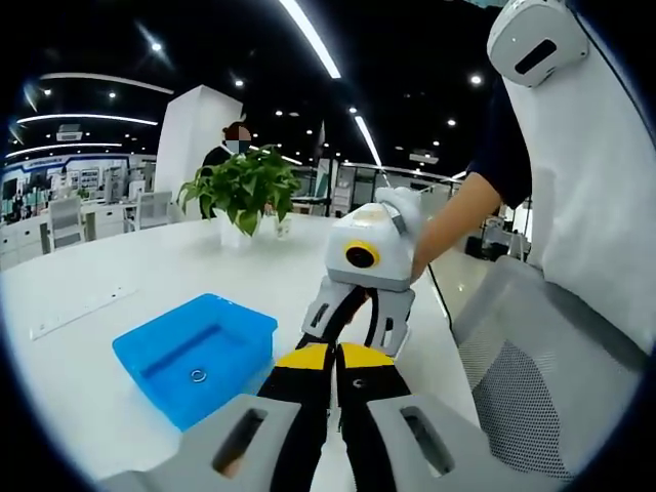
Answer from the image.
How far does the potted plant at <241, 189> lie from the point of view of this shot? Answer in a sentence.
Relative to the camera, the potted plant at <241, 189> sits at a depth of 56.8 centimetres.
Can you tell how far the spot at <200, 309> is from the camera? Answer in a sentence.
From the viewpoint of this photo, the spot at <200, 309> is 24.3 centimetres away.
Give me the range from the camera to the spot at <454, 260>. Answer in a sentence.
The depth of the spot at <454, 260> is 443.4 centimetres.
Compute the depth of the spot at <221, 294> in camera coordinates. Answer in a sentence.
The spot at <221, 294> is at a depth of 36.6 centimetres.
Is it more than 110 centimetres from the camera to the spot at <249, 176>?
No
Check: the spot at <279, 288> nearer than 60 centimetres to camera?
Yes
